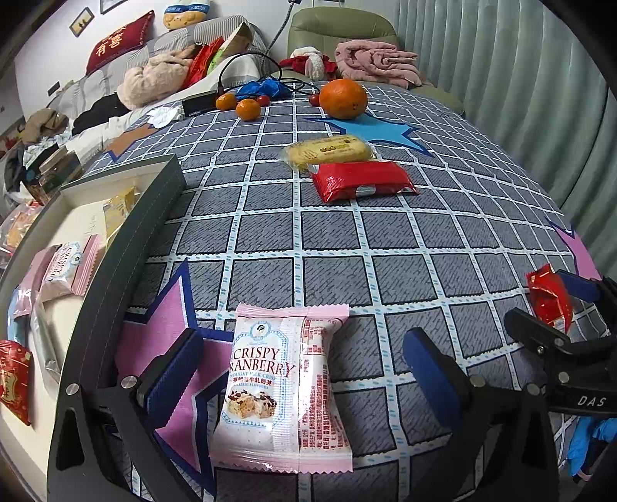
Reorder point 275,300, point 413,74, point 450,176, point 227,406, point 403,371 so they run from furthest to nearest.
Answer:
1. point 413,74
2. point 450,176
3. point 275,300
4. point 403,371
5. point 227,406

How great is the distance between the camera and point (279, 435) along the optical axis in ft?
0.23

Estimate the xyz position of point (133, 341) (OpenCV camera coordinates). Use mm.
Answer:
(-98, 45, 106)

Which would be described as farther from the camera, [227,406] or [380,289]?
[380,289]

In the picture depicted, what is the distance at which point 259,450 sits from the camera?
67 millimetres

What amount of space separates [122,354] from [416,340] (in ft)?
0.51

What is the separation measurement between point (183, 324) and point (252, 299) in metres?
0.04

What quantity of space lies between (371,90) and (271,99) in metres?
0.26

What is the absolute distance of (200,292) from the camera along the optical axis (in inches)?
5.02

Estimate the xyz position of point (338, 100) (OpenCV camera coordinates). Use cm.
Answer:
(4.6, -21.3, 25.5)

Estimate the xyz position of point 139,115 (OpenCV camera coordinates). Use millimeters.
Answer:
(-883, -796, 861)

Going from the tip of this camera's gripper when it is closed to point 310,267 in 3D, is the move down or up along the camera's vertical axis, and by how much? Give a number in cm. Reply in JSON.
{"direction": "up", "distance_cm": 3.2}

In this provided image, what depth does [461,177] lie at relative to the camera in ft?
0.68

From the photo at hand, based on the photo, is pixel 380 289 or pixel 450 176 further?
pixel 450 176

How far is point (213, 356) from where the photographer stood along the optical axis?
106 mm

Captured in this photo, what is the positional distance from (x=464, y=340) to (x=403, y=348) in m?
0.04

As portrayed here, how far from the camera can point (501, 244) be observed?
5.90 inches

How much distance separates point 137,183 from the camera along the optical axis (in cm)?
18.4

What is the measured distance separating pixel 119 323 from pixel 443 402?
0.540ft

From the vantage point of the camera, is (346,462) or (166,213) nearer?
(346,462)

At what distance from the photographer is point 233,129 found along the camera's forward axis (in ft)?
0.90

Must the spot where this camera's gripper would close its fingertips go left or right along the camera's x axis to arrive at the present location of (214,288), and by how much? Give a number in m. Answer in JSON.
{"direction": "left", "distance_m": 0.051}

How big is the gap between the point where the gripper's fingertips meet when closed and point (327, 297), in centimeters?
2.2

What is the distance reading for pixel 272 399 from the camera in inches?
3.12

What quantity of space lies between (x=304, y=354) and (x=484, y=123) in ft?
4.01

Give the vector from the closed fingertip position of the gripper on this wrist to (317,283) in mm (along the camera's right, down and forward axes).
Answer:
(8, -24, 1)

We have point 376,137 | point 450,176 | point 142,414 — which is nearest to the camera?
point 142,414
